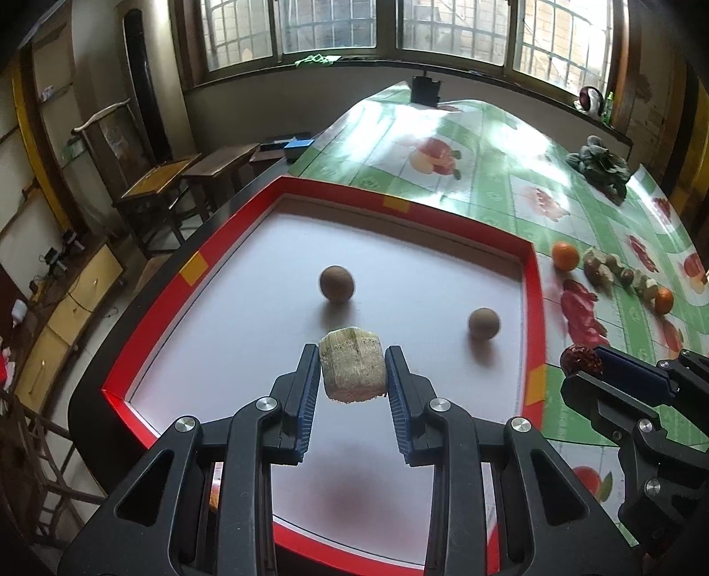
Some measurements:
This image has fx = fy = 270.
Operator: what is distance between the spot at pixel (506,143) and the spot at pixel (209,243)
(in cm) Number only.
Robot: 51.4
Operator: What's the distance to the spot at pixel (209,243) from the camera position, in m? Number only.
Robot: 0.202
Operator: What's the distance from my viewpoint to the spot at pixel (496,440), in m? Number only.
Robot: 0.064
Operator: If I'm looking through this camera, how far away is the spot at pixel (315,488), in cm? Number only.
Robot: 12.0
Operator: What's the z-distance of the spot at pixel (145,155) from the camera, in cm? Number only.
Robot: 114.6
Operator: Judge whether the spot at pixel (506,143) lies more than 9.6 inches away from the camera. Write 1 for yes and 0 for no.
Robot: 1
